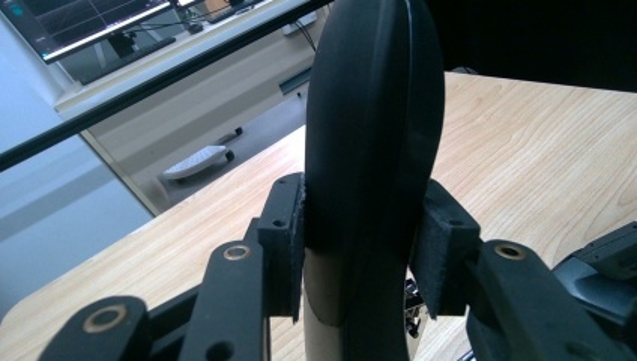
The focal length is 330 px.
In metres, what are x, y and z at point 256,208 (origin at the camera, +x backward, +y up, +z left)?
(-0.466, -0.040, 0.090)

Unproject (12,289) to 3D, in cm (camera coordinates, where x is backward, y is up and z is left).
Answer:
(-126.1, -42.5, 119.1)

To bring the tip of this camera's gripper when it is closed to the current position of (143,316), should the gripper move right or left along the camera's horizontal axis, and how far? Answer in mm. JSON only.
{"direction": "left", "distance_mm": 41}

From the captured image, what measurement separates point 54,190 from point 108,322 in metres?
1.523

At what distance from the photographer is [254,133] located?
2.220 metres

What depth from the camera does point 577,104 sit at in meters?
0.394

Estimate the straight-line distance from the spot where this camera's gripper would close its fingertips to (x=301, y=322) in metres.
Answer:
0.222

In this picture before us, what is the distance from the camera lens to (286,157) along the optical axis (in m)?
0.550

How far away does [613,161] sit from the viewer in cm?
31.2

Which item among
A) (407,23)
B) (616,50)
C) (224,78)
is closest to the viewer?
(407,23)

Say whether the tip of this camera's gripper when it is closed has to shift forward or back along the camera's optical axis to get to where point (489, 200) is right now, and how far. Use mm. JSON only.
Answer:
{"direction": "forward", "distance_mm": 215}

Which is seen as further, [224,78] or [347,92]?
[224,78]

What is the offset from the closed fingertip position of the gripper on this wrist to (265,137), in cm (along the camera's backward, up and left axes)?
(-201.3, 28.3, 36.2)

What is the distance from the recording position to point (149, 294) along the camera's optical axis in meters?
0.402

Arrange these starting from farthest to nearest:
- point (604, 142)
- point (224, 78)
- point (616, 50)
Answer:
1. point (224, 78)
2. point (616, 50)
3. point (604, 142)

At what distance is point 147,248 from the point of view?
19.01 inches

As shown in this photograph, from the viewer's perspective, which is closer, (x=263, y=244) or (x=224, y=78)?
(x=263, y=244)

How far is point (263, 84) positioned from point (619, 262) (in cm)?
153.3

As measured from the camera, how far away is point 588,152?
331mm

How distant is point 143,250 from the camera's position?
48.5cm

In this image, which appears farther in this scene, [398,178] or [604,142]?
[604,142]

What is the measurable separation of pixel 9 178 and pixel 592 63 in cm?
203.4

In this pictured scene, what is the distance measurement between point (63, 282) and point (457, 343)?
0.557 m

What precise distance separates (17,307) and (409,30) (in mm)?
663

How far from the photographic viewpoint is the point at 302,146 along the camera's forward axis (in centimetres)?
56.1

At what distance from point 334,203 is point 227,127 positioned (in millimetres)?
1576

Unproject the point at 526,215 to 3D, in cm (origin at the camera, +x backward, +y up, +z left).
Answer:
(-30.0, -3.3, -19.2)
